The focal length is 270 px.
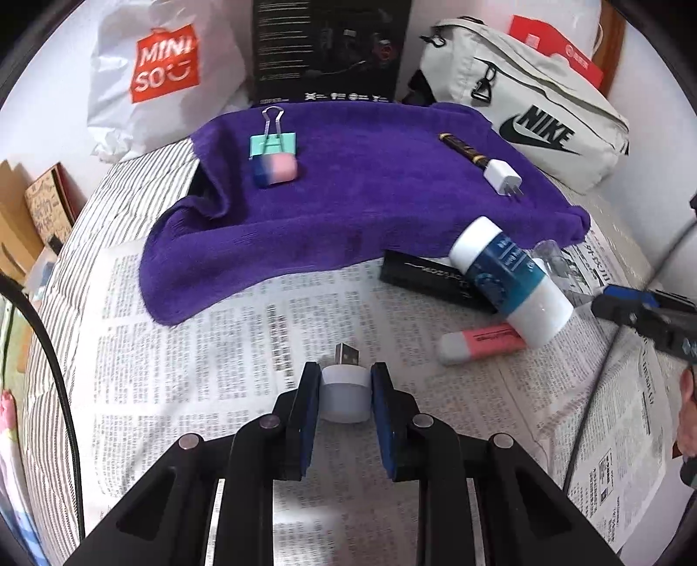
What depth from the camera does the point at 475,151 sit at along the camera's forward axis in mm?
249

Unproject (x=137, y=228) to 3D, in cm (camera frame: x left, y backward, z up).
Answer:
(18.2, -17.5, 6.5)

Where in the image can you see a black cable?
(47, 340)

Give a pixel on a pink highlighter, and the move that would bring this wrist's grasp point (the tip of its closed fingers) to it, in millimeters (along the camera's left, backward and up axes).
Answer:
[479, 343], offset (-73, 0, 13)

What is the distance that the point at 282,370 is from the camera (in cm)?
12.8

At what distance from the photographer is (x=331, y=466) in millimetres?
103

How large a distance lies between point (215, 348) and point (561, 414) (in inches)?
8.30

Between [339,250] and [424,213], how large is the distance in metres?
0.053

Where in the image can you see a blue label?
[509,278]

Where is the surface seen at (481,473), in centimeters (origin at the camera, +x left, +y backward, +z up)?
(-4.1, -6.0, -5.1)

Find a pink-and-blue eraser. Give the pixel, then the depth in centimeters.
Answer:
[275, 170], 18.3 centimeters

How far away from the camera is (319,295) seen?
15.3 cm

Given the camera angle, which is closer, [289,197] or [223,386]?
[223,386]

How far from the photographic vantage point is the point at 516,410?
4.69 inches

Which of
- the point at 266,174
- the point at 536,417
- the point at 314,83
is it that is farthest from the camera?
the point at 314,83

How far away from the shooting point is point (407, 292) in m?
0.158

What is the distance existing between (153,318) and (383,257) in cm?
14.3

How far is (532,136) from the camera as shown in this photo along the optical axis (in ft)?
0.839

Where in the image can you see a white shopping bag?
[160,70]

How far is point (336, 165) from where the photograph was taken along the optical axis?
216 millimetres

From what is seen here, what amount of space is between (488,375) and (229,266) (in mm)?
156

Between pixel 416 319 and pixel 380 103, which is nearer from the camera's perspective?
pixel 416 319

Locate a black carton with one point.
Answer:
(330,47)
